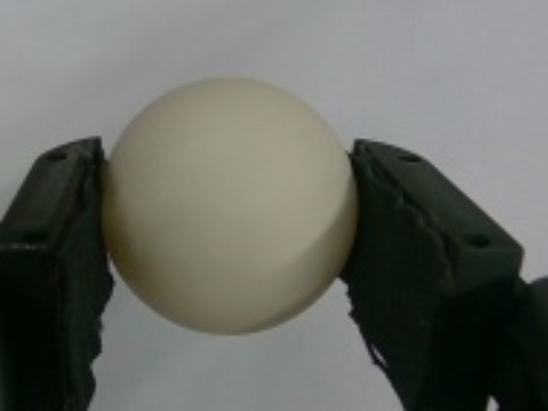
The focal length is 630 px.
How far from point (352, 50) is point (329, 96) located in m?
0.02

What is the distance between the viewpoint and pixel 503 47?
0.23 m

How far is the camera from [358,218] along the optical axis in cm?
10.0

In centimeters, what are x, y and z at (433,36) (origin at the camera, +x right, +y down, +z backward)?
(5.5, -6.0, -23.0)

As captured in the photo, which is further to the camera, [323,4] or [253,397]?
[323,4]

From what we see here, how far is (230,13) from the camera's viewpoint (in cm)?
22.0

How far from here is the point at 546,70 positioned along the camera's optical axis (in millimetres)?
233

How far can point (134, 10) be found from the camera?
8.46 inches

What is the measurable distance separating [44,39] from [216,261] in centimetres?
15.3

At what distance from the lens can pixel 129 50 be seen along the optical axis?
21.0 cm

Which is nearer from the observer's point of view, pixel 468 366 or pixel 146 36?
pixel 468 366

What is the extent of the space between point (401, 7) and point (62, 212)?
183mm

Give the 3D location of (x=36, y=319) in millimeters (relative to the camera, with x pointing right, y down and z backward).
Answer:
(-29, 14, -74)

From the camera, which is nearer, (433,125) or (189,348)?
(189,348)

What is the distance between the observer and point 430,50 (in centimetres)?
22.9

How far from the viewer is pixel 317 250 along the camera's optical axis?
3.68 inches

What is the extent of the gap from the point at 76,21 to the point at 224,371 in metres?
0.13

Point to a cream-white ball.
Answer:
(227, 209)
